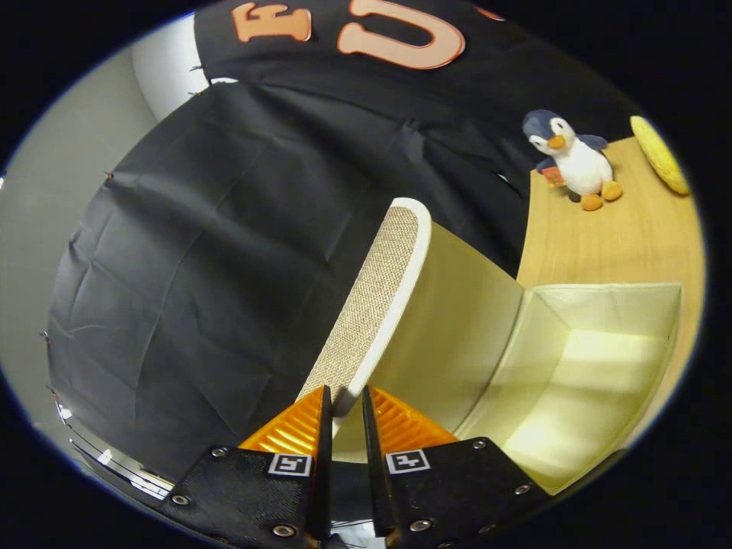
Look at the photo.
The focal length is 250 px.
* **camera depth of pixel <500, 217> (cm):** 82.2
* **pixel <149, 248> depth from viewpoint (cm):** 58.1
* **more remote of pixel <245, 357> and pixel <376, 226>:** pixel <376, 226>
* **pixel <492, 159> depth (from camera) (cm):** 71.8
